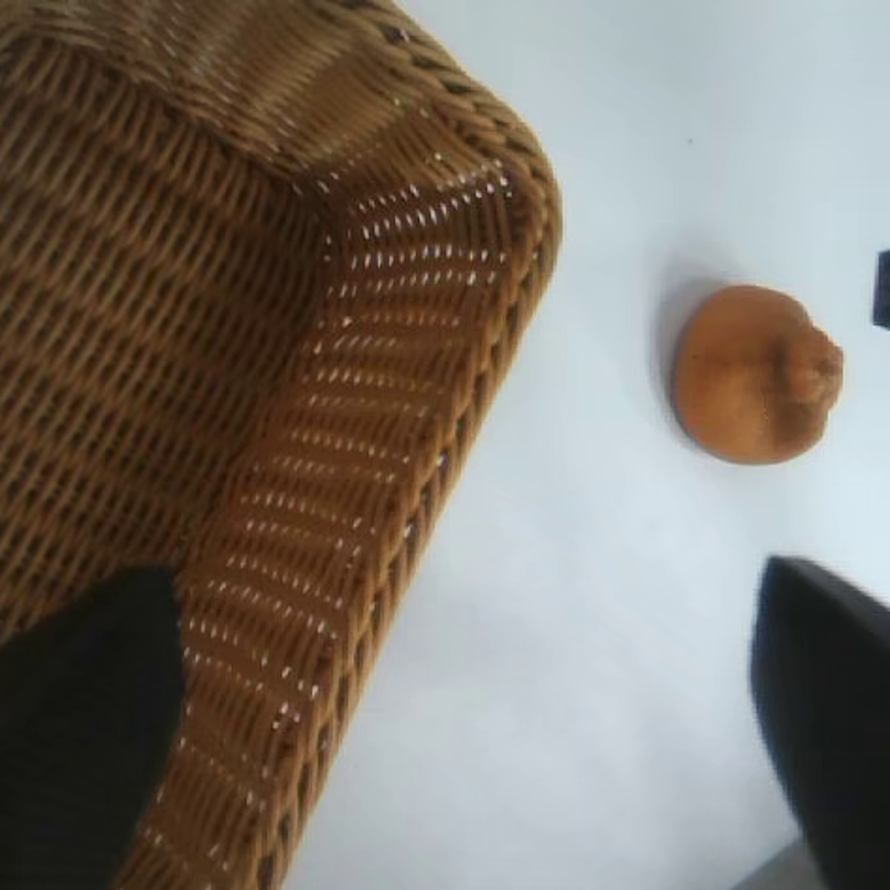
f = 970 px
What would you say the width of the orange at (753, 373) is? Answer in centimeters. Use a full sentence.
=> A gripper closing on the orange at (753, 373) needs an opening of about 7.7 centimeters.
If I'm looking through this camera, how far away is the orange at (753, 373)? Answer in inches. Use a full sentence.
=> The range from the camera to the orange at (753, 373) is 17.4 inches.
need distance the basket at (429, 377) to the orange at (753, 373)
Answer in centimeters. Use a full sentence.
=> distance from the basket at (429, 377) to the orange at (753, 373) is roughly 19.9 centimeters
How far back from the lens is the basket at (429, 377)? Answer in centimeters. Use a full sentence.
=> The basket at (429, 377) sits 29.9 centimeters from the camera.
